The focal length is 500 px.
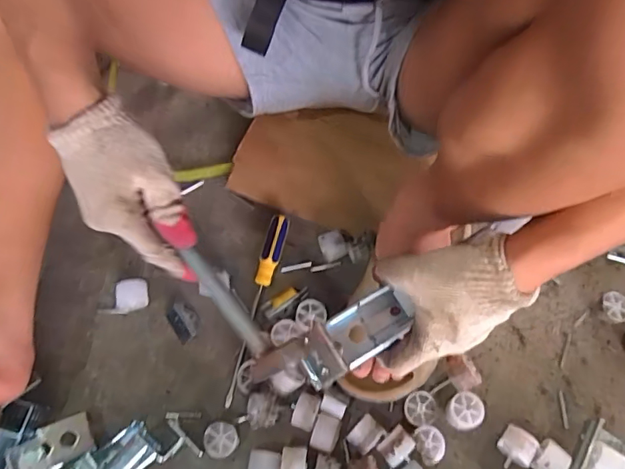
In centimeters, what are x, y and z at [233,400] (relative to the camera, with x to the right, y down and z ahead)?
(-8.8, 18.4, 55.4)

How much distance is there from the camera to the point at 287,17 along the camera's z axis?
1.653 ft

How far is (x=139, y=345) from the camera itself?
22.93 inches

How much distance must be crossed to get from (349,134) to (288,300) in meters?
0.23

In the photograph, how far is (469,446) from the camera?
1.749ft

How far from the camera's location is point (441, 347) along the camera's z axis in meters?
0.39

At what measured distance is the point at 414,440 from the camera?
0.52 metres

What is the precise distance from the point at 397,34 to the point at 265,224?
285mm

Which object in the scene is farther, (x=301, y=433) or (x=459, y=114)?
(x=301, y=433)

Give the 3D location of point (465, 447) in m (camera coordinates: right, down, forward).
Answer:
(0.163, 0.227, 0.532)

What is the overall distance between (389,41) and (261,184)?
0.25 meters

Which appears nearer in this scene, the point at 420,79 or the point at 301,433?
the point at 420,79

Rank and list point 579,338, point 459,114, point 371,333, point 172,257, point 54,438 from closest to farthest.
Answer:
point 459,114, point 172,257, point 371,333, point 54,438, point 579,338

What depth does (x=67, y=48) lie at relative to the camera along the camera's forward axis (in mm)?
370

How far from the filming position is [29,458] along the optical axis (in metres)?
0.53

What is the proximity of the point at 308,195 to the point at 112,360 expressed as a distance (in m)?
0.30

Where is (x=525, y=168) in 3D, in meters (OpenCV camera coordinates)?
(0.126, -0.039, 0.294)

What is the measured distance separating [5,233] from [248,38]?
1.013ft

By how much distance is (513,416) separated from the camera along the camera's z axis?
1.768ft

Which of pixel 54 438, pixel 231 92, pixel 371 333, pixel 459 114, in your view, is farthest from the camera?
pixel 231 92

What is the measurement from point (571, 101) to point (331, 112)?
0.46 meters

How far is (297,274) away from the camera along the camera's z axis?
621 millimetres

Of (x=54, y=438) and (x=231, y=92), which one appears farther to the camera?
(x=231, y=92)
